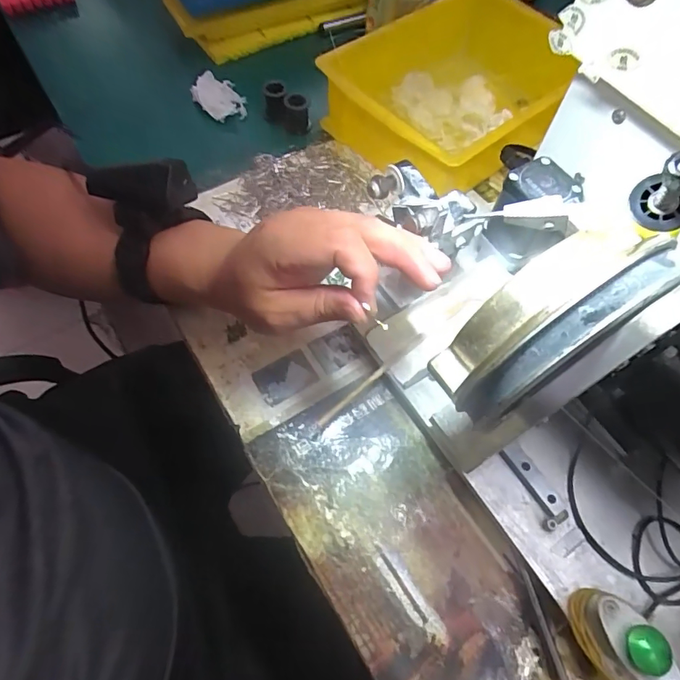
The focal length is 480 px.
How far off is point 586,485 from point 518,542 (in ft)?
0.215

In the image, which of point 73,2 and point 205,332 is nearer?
point 205,332

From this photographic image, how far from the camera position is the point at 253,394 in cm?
36.6

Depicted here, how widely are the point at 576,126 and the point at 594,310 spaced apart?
0.202 m

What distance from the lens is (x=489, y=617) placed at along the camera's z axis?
0.305m

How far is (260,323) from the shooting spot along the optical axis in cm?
29.7

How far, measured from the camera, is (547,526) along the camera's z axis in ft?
1.019

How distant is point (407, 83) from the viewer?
1.663 ft

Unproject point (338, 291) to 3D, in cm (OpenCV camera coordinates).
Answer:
(-0.1, -2.7, 27.0)

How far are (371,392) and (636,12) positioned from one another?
270 mm

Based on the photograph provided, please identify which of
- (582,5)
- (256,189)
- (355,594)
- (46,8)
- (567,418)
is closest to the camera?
(582,5)

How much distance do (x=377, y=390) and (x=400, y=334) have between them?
47 mm

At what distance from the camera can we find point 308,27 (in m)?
0.565

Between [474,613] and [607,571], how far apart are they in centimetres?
8.8

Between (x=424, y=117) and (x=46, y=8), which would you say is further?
(x=46, y=8)

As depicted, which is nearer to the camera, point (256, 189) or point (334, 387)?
point (334, 387)

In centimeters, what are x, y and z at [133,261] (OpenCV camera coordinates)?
(-15.0, -5.7, 34.7)

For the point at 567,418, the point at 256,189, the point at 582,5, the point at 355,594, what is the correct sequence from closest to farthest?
the point at 582,5 → the point at 355,594 → the point at 567,418 → the point at 256,189

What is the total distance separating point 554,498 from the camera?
316 mm

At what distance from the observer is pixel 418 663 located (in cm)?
29.0

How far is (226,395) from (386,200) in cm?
18.5

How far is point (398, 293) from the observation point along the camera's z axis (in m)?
0.371

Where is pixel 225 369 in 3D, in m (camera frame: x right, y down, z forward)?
(-0.090, 0.023, 0.373)
